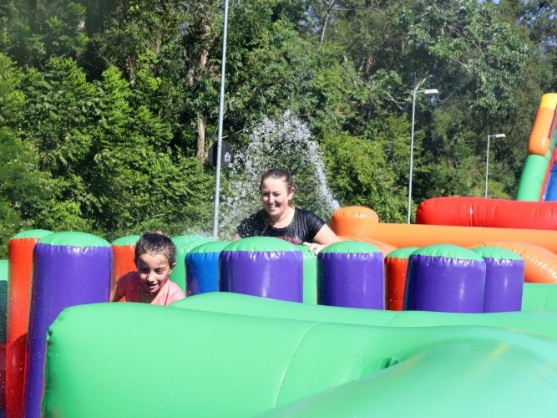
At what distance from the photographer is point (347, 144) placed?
25.7m

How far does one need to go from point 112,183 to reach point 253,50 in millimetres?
5606

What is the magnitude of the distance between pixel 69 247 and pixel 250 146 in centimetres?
1641

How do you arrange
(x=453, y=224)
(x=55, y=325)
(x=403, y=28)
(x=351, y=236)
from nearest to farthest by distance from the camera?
1. (x=55, y=325)
2. (x=351, y=236)
3. (x=453, y=224)
4. (x=403, y=28)

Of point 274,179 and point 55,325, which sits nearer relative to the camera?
point 55,325

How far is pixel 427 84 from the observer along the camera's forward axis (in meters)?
32.9

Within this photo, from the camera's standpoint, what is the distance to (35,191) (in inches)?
509

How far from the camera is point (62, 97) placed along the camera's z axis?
15.0 meters

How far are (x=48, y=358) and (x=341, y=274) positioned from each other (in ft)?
4.70

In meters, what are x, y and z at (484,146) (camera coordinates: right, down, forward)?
(9.60, -2.90, 39.26)

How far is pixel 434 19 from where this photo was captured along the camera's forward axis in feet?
100

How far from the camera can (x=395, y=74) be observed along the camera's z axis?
30249mm

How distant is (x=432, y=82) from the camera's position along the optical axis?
107 ft

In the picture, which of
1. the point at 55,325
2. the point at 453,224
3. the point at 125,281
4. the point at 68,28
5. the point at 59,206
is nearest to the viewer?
the point at 55,325

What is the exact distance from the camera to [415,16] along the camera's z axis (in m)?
31.2

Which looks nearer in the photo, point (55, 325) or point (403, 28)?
point (55, 325)

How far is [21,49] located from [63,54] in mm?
976

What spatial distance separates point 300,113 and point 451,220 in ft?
49.2

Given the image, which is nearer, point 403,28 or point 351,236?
point 351,236

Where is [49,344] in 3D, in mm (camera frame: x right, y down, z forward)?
(-529, 312, 1940)

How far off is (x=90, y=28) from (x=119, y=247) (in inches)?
650

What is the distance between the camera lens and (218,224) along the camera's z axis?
16.5 meters

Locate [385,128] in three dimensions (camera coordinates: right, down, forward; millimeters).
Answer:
(3912, -2950, 30824)
